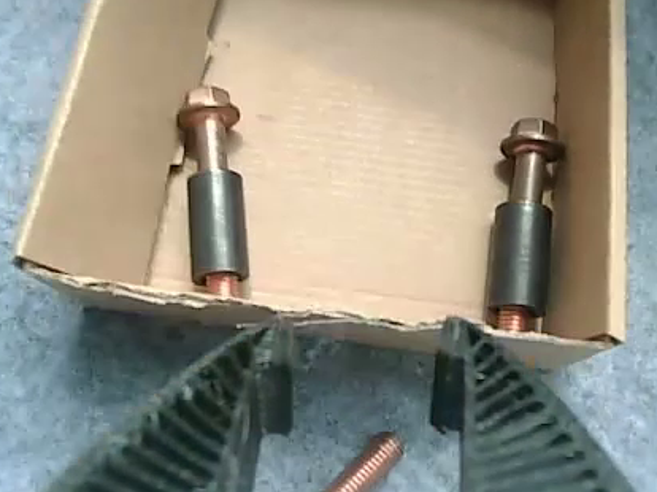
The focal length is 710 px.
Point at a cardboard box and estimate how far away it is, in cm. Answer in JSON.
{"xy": [386, 5], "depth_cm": 27.0}
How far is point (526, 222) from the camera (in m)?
0.223
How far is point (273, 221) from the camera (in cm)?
23.7
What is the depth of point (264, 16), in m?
0.266
